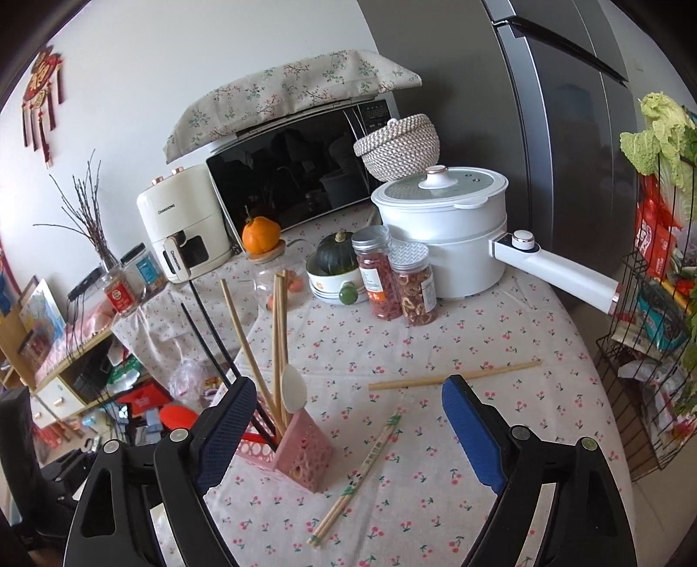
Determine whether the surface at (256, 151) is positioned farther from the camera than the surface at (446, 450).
yes
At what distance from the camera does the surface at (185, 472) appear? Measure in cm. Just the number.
5.3
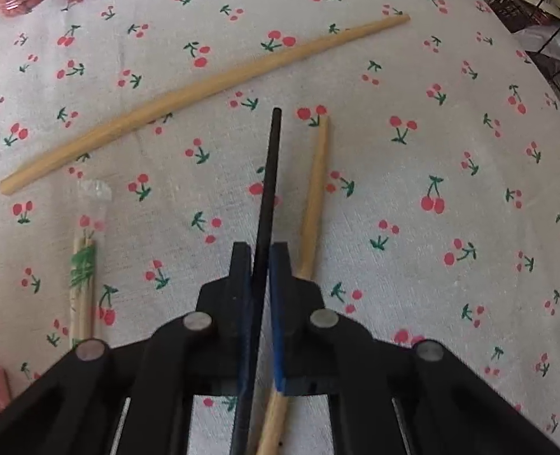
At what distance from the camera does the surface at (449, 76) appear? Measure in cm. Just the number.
15.4
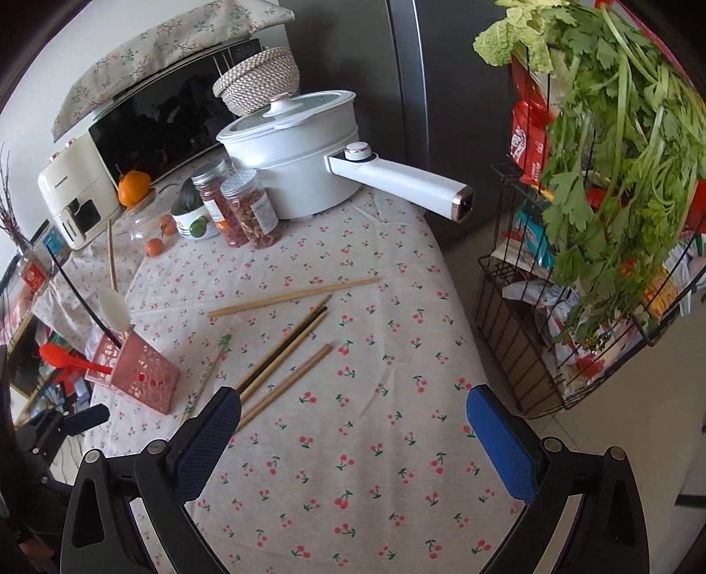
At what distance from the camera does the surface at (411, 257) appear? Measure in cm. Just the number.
34.3
